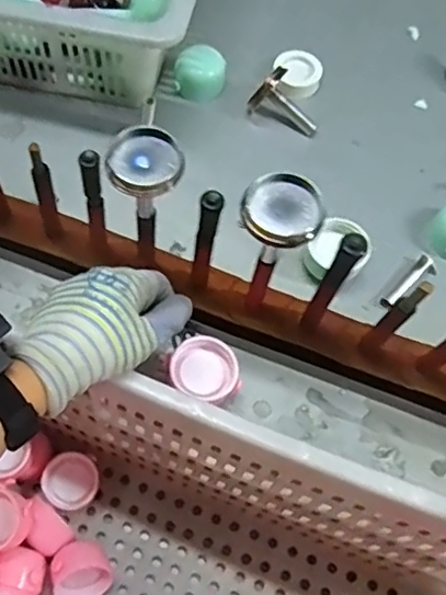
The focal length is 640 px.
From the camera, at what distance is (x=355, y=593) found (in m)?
0.67

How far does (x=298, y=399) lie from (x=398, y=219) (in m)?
0.23

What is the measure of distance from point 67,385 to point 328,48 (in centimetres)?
55.8

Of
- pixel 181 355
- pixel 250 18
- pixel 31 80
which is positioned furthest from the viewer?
pixel 250 18

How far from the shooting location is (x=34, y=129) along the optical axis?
679 millimetres

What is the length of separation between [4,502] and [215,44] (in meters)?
0.57

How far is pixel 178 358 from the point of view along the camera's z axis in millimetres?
559

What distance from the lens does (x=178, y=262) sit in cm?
60.1

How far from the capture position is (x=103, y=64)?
0.66 m

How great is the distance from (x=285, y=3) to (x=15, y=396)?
0.63m

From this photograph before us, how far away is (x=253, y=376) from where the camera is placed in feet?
1.95

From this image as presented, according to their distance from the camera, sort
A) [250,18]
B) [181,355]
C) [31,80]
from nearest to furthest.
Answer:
[181,355] < [31,80] < [250,18]

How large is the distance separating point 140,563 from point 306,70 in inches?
22.60

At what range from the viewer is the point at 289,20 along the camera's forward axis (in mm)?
795

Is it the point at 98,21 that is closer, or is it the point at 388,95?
the point at 98,21

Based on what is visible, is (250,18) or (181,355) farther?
(250,18)

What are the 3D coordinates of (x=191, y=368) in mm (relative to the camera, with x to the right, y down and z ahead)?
(-30, 63, 563)

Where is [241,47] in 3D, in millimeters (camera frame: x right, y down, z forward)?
(19, -298, 767)

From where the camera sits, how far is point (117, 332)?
0.44 metres

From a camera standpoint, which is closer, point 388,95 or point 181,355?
point 181,355

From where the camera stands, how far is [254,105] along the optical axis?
69.8 centimetres

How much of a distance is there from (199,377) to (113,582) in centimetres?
25.2

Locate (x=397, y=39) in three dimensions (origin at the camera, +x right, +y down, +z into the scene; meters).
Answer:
(0.203, -0.307, 0.790)
